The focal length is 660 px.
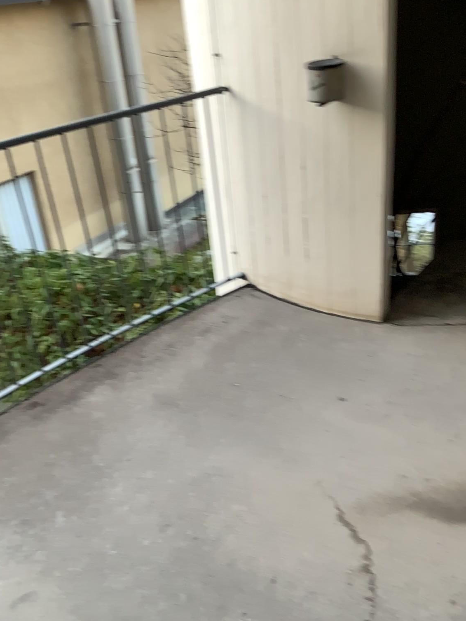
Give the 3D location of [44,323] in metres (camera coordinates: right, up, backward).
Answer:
(-0.82, -0.06, -2.87)

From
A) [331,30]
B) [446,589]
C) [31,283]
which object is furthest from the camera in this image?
[31,283]

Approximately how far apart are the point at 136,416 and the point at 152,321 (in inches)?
31.2

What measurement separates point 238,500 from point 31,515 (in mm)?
672

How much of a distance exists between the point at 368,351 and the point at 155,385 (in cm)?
93

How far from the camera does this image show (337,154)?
2866 mm

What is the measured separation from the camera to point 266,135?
3051 millimetres

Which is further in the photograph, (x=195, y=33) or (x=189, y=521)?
(x=195, y=33)

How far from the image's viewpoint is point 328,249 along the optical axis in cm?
308

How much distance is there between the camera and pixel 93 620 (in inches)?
67.8

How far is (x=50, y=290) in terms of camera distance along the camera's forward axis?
2.90 metres

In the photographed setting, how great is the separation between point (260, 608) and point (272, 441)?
72 cm

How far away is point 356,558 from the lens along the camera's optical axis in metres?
1.84

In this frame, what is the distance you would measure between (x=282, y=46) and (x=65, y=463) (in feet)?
6.21

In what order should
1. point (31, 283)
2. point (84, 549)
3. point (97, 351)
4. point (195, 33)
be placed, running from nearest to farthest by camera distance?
point (84, 549) → point (31, 283) → point (97, 351) → point (195, 33)

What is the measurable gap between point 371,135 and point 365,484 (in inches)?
56.6

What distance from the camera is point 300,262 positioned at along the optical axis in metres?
3.21

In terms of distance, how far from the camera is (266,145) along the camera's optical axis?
10.1ft

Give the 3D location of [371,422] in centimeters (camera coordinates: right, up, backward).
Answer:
(51, -41, -241)

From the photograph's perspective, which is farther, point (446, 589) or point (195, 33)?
point (195, 33)

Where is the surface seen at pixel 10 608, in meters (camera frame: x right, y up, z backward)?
(-0.61, -0.82, -1.78)

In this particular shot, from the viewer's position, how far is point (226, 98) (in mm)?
3183
